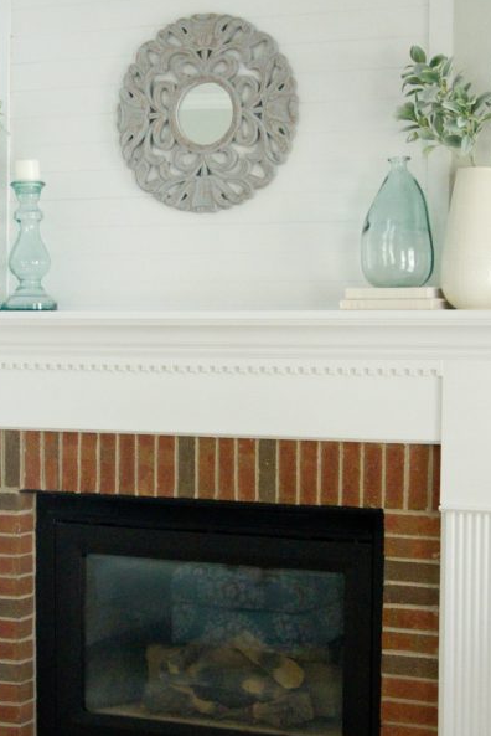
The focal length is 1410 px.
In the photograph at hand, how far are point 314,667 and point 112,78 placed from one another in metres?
1.74

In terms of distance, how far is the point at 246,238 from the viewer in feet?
12.7

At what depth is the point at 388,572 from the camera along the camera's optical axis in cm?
367

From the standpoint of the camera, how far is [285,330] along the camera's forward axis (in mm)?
3649

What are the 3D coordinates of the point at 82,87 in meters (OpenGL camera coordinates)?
(-0.47, 0.80, -4.06)

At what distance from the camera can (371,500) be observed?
12.1 feet

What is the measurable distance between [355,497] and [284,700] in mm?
640

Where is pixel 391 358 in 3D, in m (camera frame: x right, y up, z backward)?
(0.37, 0.02, -3.61)

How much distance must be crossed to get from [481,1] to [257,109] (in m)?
0.65

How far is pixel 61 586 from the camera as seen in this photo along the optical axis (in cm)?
409

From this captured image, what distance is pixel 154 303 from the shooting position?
3.97 meters

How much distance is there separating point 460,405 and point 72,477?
3.76 feet

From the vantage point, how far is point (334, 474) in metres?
3.71

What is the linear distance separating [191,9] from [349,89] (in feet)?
1.71

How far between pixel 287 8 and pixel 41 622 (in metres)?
1.87

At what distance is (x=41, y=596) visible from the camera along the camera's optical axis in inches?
162

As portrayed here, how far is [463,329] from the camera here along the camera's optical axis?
3.51 metres

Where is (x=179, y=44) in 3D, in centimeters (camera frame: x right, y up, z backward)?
(-18, 89, -392)
